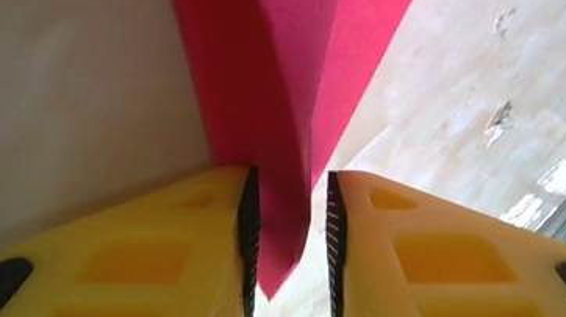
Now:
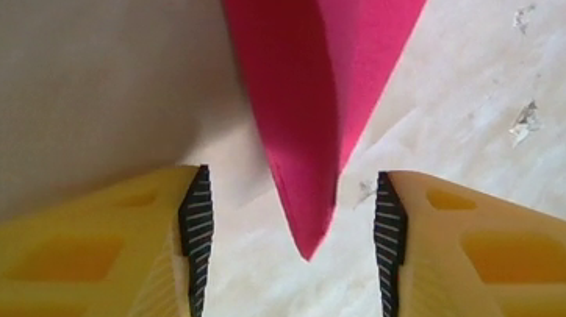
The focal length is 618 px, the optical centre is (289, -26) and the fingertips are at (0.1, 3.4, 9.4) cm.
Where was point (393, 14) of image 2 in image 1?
[364, 40]
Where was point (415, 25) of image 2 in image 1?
[387, 47]
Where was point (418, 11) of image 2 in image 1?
[391, 33]
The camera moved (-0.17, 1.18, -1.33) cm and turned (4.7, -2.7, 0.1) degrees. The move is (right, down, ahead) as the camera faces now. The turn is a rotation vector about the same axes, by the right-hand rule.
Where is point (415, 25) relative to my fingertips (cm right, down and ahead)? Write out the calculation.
Match in image 1: (387, 47)
Lens distortion: small
With the camera's turn undone = (387, 47) rotated by (-4.7, 2.7, -0.1) degrees = (419, 100)
Disparity in y = 100 - 25 = 75 px
Pixels from centre = 100 - (-26) = 126 px
Depth = (focal length · move down - pixels from centre · move ahead) / disparity = (618 · 1.18 - 126 · (-1.33)) / 75 = (729.24 - (-167.58)) / 75 = 896.82 / 75 = 12.0 cm
Right of the camera = (x - centre x) · depth / focal length = (415 - 289) · 12.0 / 618 = 2.4 cm
Down from the camera = (y - centre y) · depth / focal length = (25 - (-26)) · 12.0 / 618 = 1.0 cm
From the fingertips = (right, down, depth) - fingertips = (2.4, 1.0, 12.0) - (0.1, 3.4, 9.4) = (2.3, -2.4, 2.6) cm
If I closed now, would that point be between the fingertips? no
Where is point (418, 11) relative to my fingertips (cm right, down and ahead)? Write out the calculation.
Match in image 1: (391, 33)
Lens distortion: small
With the camera's turn undone = (391, 33) rotated by (-4.7, 2.7, -0.1) degrees = (423, 85)
Disparity in y = 85 - 11 = 74 px
Pixels from centre = 85 - (-26) = 111 px
Depth = (focal length · move down - pixels from centre · move ahead) / disparity = (618 · 1.18 - 111 · (-1.33)) / 74 = (729.24 - (-147.63)) / 74 = 876.87 / 74 = 11.8 cm
Right of the camera = (x - centre x) · depth / focal length = (418 - 289) · 11.8 / 618 = 2.5 cm
Down from the camera = (y - centre y) · depth / focal length = (11 - (-26)) · 11.8 / 618 = 0.7 cm
From the fingertips = (right, down, depth) - fingertips = (2.5, 0.7, 11.8) - (0.1, 3.4, 9.4) = (2.4, -2.7, 2.4) cm
If I closed now, would that point be between the fingertips? no
